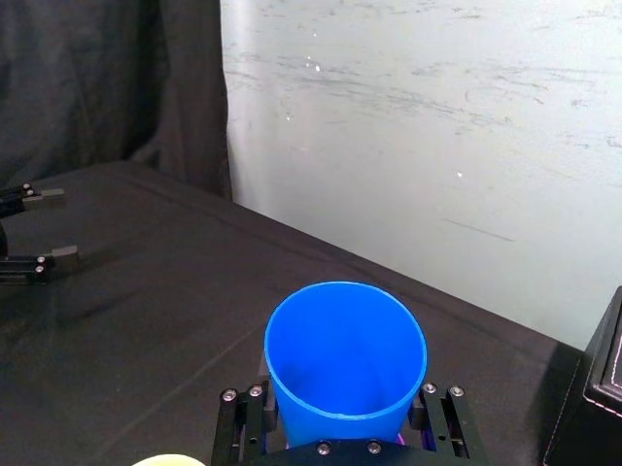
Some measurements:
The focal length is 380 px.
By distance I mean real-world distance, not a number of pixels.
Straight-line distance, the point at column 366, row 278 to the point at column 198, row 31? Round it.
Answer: 0.61 m
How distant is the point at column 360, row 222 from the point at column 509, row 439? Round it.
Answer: 0.58 m
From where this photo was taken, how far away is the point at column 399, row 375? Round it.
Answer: 0.16 m
